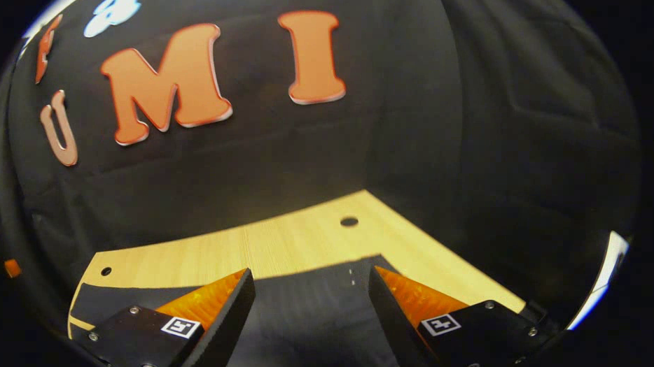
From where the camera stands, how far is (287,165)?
2.063 feet

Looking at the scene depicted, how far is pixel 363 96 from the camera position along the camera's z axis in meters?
0.60

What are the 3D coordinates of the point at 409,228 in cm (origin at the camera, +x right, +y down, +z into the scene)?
(23.3, 14.5, 58.7)

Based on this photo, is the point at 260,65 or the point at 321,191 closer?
the point at 260,65

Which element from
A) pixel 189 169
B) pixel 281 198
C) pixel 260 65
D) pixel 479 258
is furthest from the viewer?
pixel 479 258

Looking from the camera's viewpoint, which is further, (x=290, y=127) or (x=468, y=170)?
(x=468, y=170)

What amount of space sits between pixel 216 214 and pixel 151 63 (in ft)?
1.76

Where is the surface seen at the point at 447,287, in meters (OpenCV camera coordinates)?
(0.261, 0.252, 0.380)

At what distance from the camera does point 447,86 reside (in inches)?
25.75

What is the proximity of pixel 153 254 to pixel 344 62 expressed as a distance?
2.969 feet

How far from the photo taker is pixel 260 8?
1.202 ft

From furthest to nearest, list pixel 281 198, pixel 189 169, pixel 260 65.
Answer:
1. pixel 281 198
2. pixel 189 169
3. pixel 260 65

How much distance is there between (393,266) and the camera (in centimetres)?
47.1

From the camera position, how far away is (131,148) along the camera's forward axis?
0.43 m

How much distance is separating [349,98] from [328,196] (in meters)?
0.36

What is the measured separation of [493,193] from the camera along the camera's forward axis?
653 mm

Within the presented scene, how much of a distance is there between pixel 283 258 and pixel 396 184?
1.671 ft

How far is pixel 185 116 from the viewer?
1.460ft

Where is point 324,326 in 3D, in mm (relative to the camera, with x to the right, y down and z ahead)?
(3, 291, 327)

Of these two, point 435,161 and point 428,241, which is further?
point 435,161

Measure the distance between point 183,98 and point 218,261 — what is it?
0.50 m

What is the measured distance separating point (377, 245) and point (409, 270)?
0.12 metres

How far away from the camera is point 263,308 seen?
1.217 ft
